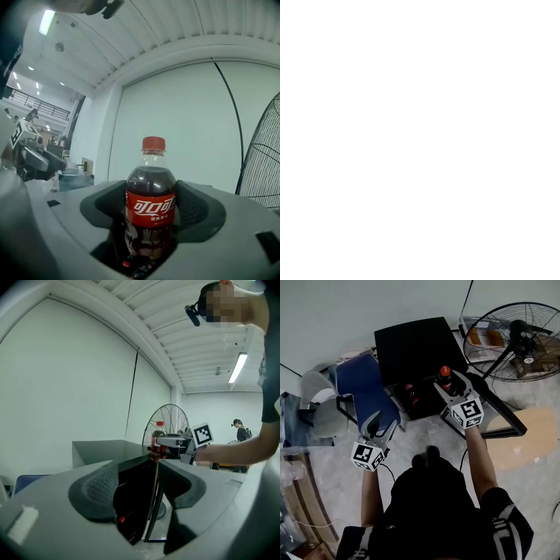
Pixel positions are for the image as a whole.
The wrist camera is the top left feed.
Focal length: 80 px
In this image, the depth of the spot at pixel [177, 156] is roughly 0.741 metres.
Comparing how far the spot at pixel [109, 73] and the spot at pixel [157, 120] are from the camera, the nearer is the spot at pixel [157, 120].
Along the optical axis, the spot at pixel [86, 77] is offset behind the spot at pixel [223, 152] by 1.185 metres.
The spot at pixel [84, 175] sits 1.030 metres from the camera.
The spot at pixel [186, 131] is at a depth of 0.738 metres.
